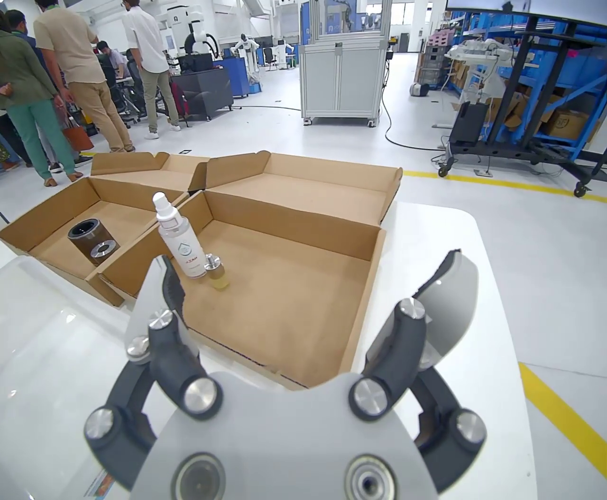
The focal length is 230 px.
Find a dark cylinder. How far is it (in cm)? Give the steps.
Location: (88, 240)
Opposite edges: (79, 250), (104, 227)
Size in the image = √((104 - 79)² + (250 - 227)²) = 34 px
True size ≈ 5.0 cm
Depth = focal length · true size / size in the image = 230 · 5.0 / 34 = 33.8 cm
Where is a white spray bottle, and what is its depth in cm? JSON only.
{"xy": [177, 236], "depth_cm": 29.6}
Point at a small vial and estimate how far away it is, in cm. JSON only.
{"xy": [215, 272], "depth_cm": 31.2}
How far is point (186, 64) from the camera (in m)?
3.32
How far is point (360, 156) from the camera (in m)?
2.06
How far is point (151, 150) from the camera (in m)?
2.75
